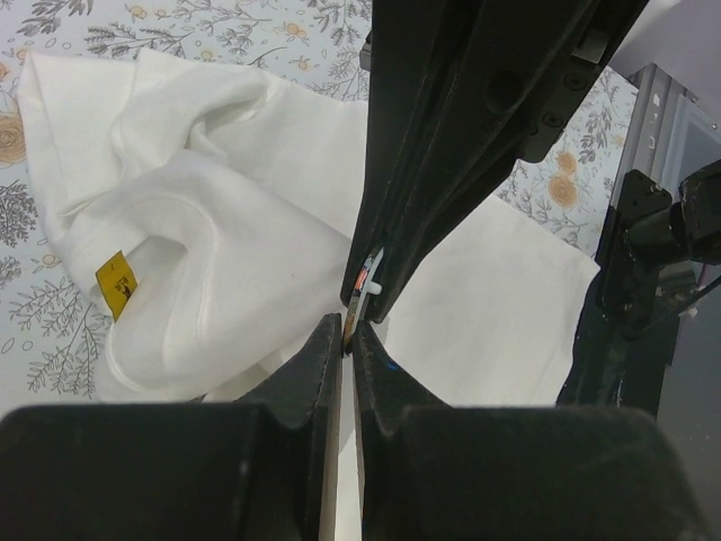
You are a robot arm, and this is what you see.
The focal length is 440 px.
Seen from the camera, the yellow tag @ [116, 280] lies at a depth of 26.3 cm.
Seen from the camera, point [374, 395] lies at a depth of 8.3 cm.
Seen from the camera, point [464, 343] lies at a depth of 40.7 cm.
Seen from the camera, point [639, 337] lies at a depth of 47.6 cm.
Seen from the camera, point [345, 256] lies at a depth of 17.4 cm.
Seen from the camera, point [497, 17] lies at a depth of 9.2 cm.
